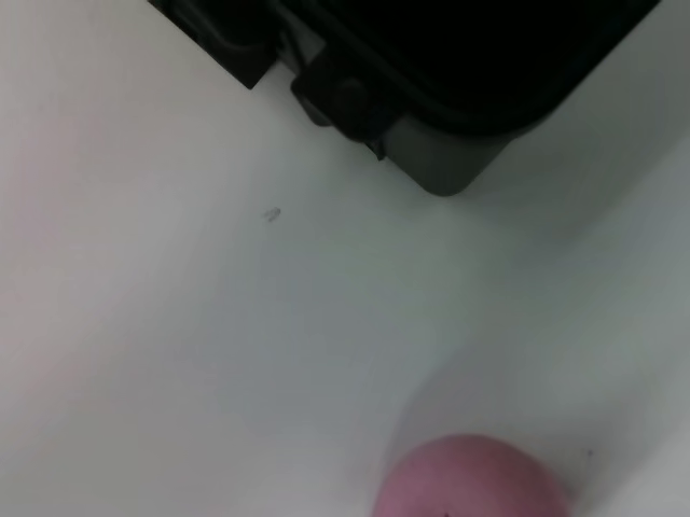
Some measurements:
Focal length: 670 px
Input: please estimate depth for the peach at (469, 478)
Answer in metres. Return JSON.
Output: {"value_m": 0.201}
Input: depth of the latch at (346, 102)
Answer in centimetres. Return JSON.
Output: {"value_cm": 12.5}
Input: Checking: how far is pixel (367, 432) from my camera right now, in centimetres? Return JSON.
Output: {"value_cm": 21.8}
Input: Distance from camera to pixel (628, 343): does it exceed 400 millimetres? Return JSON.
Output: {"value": false}
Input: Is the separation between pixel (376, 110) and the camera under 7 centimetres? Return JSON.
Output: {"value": false}
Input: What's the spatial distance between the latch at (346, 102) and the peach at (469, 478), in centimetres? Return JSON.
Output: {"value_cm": 12.8}
